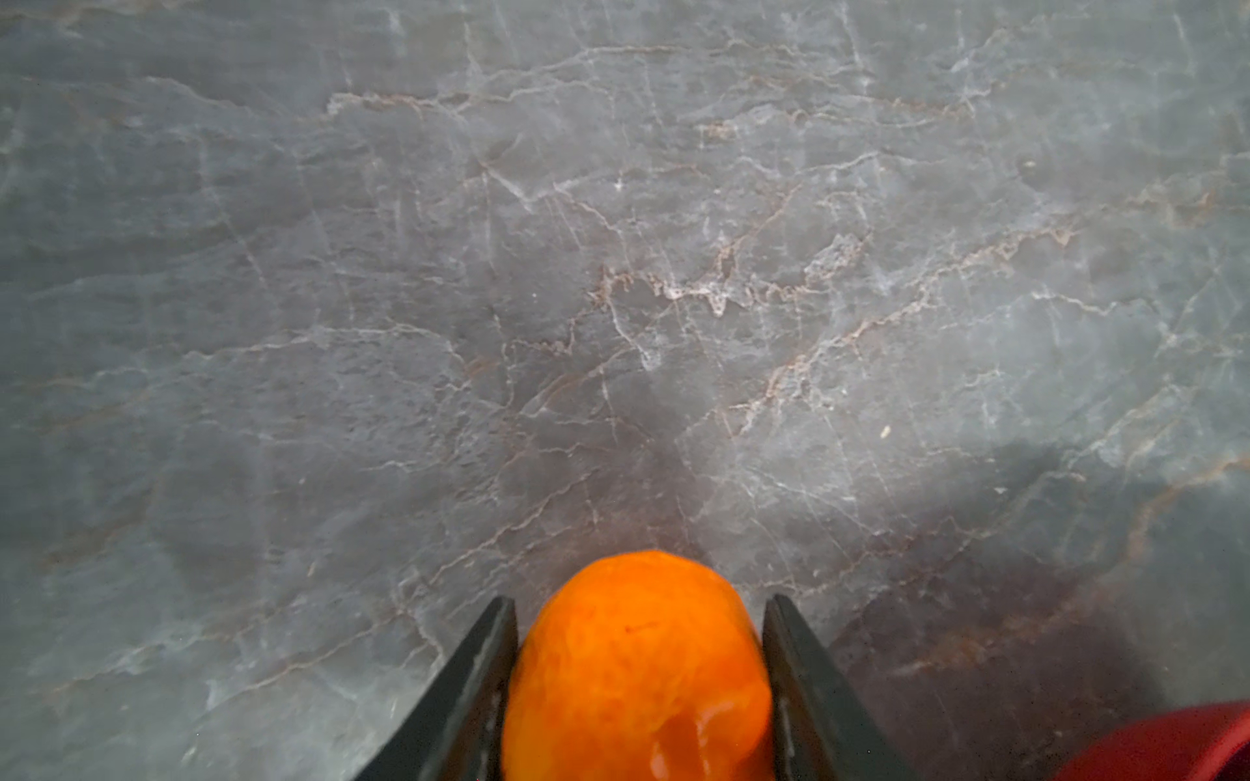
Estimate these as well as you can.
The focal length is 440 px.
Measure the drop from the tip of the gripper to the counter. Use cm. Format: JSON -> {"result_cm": 2.4}
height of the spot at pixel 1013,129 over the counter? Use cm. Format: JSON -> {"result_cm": 0.0}
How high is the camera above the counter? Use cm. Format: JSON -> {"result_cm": 12.0}
